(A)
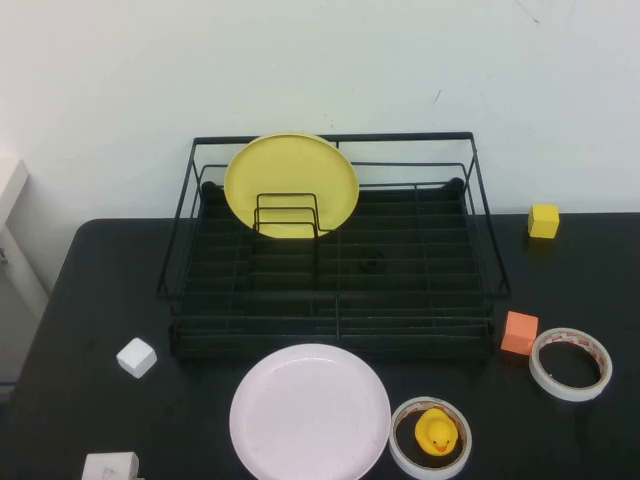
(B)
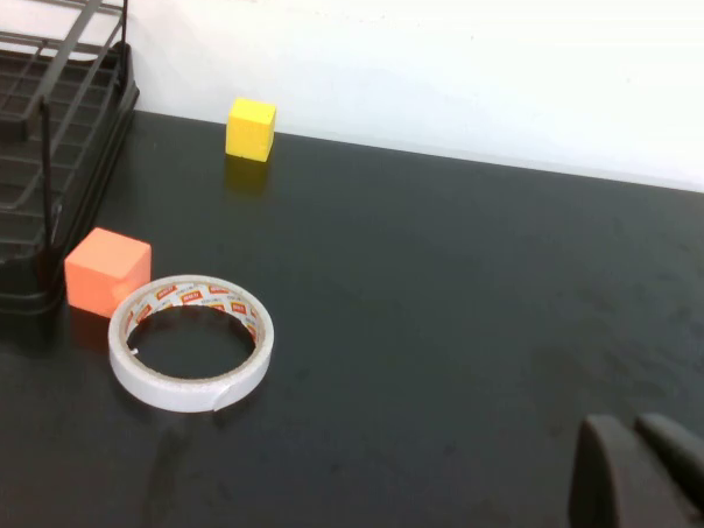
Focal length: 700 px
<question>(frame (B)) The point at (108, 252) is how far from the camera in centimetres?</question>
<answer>42.8 cm or so.</answer>
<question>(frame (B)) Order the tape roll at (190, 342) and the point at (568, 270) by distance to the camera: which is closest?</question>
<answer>The tape roll at (190, 342) is in front.</answer>
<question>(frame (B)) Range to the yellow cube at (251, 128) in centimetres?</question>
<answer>It's 58.6 cm away.</answer>
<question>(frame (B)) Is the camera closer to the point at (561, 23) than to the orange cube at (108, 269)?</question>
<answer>no</answer>
